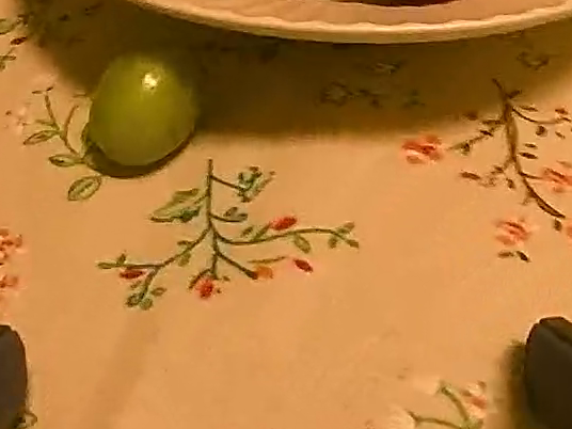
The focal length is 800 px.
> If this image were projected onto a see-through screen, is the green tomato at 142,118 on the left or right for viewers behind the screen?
Right
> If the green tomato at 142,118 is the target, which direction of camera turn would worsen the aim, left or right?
Right
